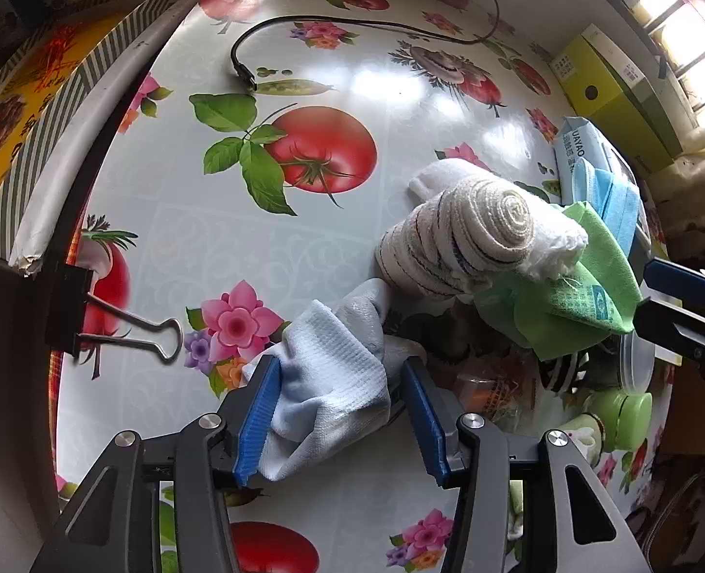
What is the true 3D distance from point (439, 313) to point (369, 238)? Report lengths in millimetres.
58 mm.
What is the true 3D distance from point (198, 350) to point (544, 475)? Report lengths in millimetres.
148 mm.
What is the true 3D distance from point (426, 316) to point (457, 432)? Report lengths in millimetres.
94 mm.
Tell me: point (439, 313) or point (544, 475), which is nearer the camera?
Point (544, 475).
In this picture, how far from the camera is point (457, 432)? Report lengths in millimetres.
73 mm.
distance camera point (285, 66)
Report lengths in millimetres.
171 mm.
